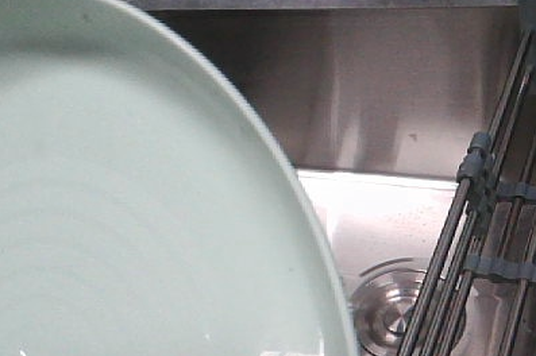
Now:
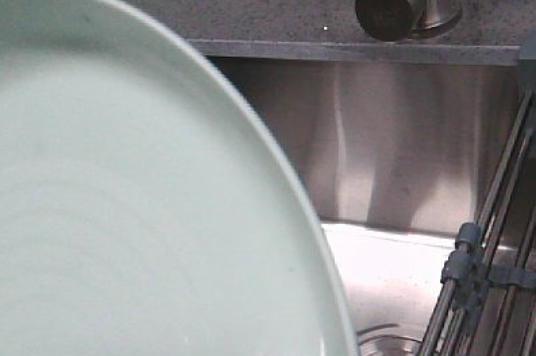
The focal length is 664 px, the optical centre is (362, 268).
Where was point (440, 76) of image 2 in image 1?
[446, 19]
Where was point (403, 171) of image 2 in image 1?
[408, 118]
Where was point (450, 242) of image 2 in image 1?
[452, 185]
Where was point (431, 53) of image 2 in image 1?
out of view
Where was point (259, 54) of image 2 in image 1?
[275, 5]
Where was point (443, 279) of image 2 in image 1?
[458, 183]
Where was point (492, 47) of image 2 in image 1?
out of view
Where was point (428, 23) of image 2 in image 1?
out of view
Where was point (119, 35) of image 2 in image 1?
moved
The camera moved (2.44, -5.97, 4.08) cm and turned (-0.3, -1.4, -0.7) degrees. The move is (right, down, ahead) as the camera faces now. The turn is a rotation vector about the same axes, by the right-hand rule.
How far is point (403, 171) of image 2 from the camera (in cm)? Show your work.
In image 1: (408, 118)
Lens distortion: small
With the camera's turn undone = (408, 118) rotated by (0.3, 1.4, 0.7) degrees = (426, 115)
Shift in y = 115 - 171 = -56 px
Pixels from centre = 115 - 268 = -153 px
Depth = (focal length * move down - pixels from centre * move ahead) / shift = (664 * (-5.97) - (-153) * 4.08) / (-56) = (-3964.08 - (-624.24)) / (-56) = -3339.84 / (-56) = 59.6 cm
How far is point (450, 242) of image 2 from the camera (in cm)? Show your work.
In image 1: (452, 185)
Lens distortion: small
With the camera's turn undone = (452, 185) rotated by (0.3, 1.4, 0.7) degrees = (470, 182)
Shift in y = 182 - 242 = -60 px
Pixels from centre = 182 - 268 = -86 px
Depth = (focal length * move down - pixels from centre * move ahead) / shift = (664 * (-5.97) - (-86) * 4.08) / (-60) = (-3964.08 - (-350.88)) / (-60) = -3613.2 / (-60) = 60.2 cm
